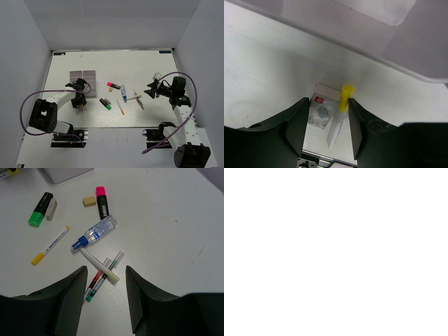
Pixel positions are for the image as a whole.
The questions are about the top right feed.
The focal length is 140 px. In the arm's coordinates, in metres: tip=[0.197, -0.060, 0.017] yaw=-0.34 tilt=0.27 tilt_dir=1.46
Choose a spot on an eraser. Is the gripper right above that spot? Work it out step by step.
Eraser: at (321, 111)
Going straight down, the gripper lands at: (328, 100)
Offset right in the image ≈ -0.007 m
Offset up in the image ≈ -0.011 m
Image right, in the arm's axes = (cos(yaw), sin(yaw)) = (cos(-0.34), sin(-0.34)) = (0.943, -0.333)
Image up, in the arm's axes = (-sin(yaw), cos(yaw)) = (0.333, 0.943)
Move = offset right × image right + offset up × image up = -0.007 × (0.943, -0.333) + (-0.011) × (0.333, 0.943) = (-0.010, -0.008) m
Target = tip + move = (0.197, -0.060) + (-0.010, -0.008) = (0.187, -0.068) m
Length of the move = √((-0.010)² + (-0.008)²) = 0.013 m
Lined up (within 0.02 m)? 0.013 < 0.02, so yes
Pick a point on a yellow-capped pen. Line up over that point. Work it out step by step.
Yellow-capped pen: at (339, 119)
Going straight down, the gripper lands at: (328, 100)
Offset right in the image ≈ 0.013 m
Offset up in the image ≈ -0.034 m
Image right, in the arm's axes = (cos(yaw), sin(yaw)) = (cos(-0.34), sin(-0.34)) = (0.943, -0.333)
Image up, in the arm's axes = (-sin(yaw), cos(yaw)) = (0.333, 0.943)
Move = offset right × image right + offset up × image up = 0.013 × (0.943, -0.333) + (-0.034) × (0.333, 0.943) = (0.001, -0.036) m
Target = tip + move = (0.197, -0.060) + (0.001, -0.036) = (0.198, -0.096) m
Length of the move = √(0.001² + (-0.036)²) = 0.036 m
Lined up already (within 0.02 m)? 0.036 ≥ 0.02, so no
